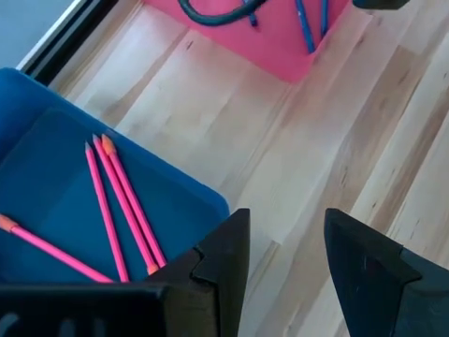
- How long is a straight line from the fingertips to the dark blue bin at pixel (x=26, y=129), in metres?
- about 0.353 m
